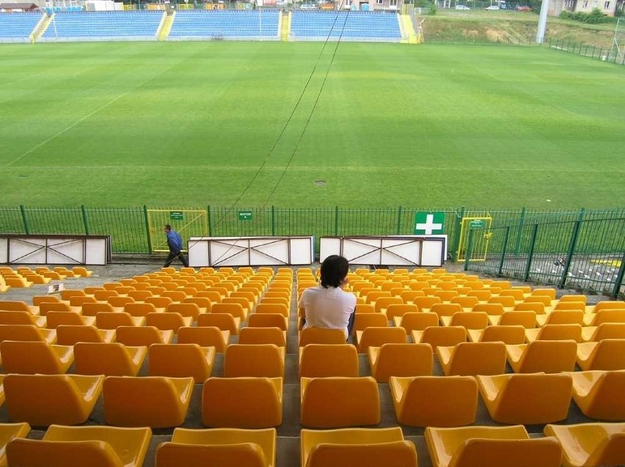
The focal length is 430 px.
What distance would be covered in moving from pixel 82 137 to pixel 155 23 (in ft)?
160

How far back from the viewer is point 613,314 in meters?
5.30

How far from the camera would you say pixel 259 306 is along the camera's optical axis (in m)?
6.22

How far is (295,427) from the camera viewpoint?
3.33m

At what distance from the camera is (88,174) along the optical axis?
1836 cm

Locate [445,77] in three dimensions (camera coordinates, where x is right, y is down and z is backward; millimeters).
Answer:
(11458, -13447, -37344)

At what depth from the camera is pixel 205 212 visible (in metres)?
14.2

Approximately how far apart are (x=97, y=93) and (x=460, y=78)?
94.5ft

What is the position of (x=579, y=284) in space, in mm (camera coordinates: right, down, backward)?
(5695, 1094, -9242)

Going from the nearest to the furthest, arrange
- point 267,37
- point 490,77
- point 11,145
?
point 11,145, point 490,77, point 267,37

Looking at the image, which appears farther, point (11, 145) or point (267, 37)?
point (267, 37)

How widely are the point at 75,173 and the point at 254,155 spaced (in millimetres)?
7695

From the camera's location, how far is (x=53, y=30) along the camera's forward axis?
61344 millimetres

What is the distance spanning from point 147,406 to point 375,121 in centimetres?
2440

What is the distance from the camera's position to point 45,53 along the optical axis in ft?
159

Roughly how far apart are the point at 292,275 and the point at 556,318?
6.76 metres

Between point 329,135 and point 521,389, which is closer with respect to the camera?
point 521,389

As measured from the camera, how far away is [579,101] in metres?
30.6

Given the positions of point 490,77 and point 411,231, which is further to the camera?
point 490,77

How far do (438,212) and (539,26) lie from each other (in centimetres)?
6238

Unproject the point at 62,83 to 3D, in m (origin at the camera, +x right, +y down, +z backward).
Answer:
(-19.70, -11.86, -34.22)

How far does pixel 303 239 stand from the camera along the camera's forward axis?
12922 millimetres

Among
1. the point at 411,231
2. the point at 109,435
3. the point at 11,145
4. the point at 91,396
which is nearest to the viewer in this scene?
the point at 109,435
